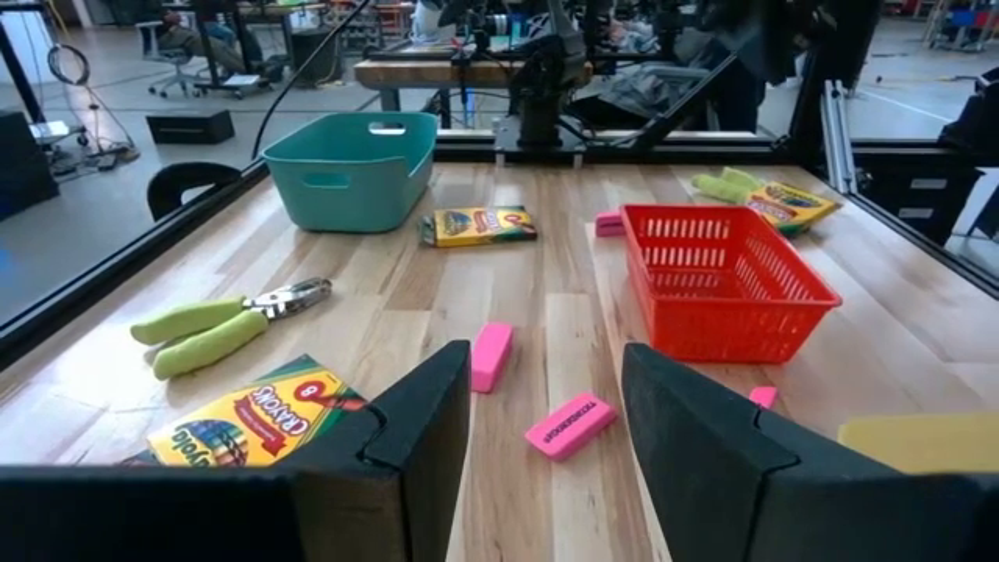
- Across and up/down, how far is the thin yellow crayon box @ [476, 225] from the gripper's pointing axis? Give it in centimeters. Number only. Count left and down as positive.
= (+4.0, +7.1)
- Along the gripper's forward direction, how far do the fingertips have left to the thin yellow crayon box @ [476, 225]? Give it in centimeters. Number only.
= 43.9
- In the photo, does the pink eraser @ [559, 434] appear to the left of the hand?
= No.
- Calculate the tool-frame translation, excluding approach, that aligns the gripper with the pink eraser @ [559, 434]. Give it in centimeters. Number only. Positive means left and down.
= (-2.2, +12.7)
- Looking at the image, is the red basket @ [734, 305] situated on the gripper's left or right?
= right
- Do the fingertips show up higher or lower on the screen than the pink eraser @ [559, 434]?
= Higher.
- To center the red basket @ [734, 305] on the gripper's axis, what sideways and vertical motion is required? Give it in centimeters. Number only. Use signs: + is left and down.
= (-13.9, +6.8)
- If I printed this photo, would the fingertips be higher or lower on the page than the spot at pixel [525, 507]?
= Higher.
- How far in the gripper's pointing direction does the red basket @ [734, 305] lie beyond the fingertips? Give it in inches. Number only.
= 8.1
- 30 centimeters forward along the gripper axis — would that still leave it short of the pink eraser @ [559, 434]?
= No.
